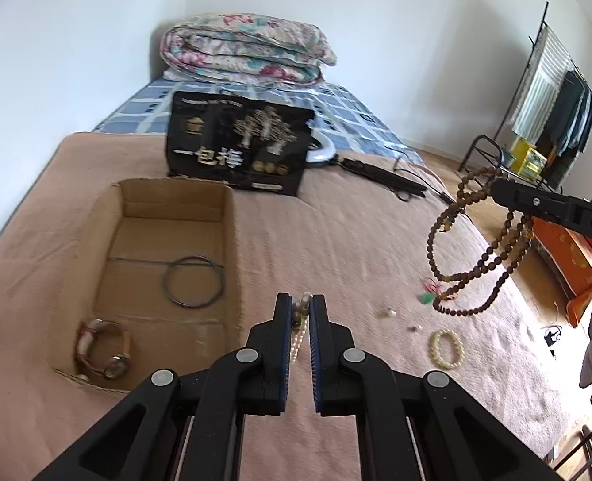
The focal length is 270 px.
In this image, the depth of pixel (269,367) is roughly 7.2 cm.
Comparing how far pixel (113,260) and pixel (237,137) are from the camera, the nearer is pixel (113,260).
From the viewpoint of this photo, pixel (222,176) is 43.2 cm away.
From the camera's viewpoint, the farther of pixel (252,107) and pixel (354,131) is pixel (354,131).
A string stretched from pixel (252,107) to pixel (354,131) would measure 55.5 cm.
